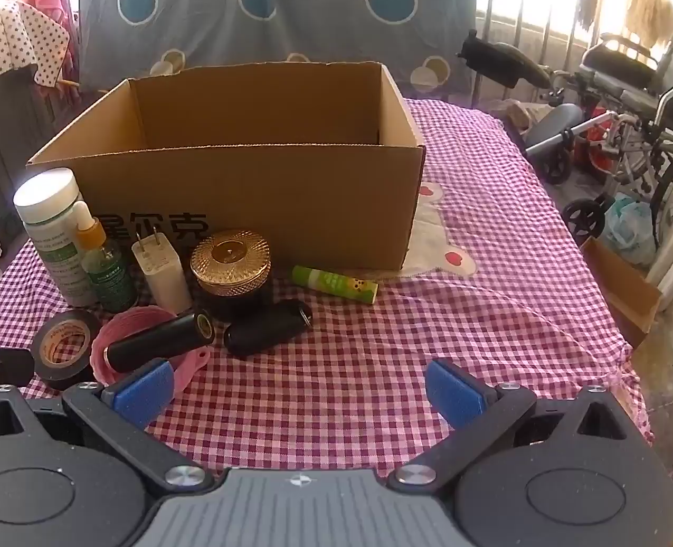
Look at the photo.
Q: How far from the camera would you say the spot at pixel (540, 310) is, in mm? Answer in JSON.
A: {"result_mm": 284}
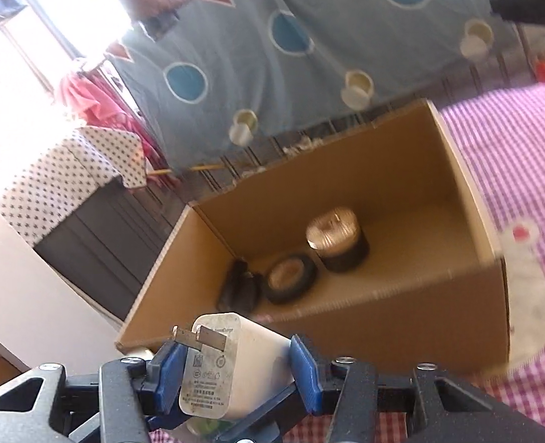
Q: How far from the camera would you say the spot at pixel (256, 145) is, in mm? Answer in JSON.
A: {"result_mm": 1772}
